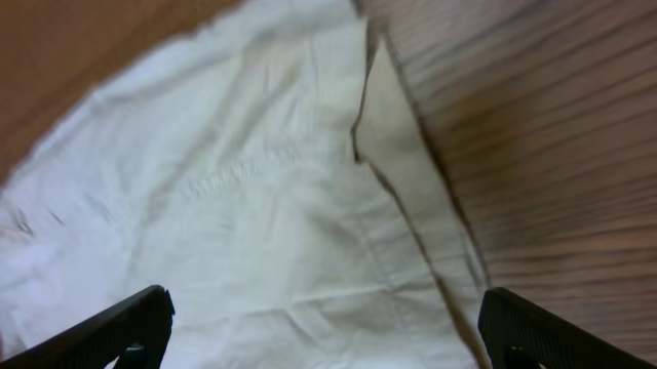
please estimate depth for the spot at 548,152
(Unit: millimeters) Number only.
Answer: 171
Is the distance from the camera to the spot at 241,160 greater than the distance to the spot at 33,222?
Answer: No
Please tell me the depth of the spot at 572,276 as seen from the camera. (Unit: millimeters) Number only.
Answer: 184
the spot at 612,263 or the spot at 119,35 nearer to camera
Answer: spot at 612,263
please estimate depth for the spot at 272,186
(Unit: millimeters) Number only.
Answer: 232
